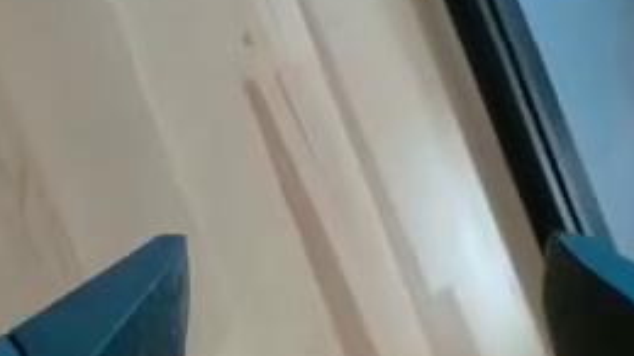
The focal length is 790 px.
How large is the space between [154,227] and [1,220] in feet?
0.18

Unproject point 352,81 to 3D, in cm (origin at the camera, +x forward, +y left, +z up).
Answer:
(36.6, -1.6, 4.5)

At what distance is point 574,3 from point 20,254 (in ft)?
7.09

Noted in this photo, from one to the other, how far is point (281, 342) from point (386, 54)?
15.0cm

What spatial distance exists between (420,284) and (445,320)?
0.02 metres

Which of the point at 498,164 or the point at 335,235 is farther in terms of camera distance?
the point at 498,164

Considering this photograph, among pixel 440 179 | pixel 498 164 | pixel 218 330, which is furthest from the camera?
pixel 498 164

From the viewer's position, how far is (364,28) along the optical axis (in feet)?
1.24

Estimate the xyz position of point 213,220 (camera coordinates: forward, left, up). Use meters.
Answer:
(0.305, 0.040, -0.016)

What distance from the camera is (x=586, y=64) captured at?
2168 mm

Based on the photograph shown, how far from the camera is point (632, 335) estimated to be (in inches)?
3.31

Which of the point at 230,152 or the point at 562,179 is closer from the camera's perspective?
the point at 230,152

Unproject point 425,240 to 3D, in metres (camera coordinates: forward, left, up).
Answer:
(0.374, -0.051, -0.029)

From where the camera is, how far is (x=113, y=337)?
7.5 cm

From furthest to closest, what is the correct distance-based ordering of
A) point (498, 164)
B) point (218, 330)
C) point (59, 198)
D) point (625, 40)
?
point (625, 40) > point (498, 164) > point (218, 330) > point (59, 198)

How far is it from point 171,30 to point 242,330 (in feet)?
0.39

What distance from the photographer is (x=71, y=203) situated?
0.892ft

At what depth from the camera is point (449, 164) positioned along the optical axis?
39.5cm

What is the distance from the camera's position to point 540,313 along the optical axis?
415mm

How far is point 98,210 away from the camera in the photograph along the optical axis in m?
0.28

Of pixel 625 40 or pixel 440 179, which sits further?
pixel 625 40

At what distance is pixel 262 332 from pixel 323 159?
80mm

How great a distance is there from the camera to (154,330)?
8.7 centimetres
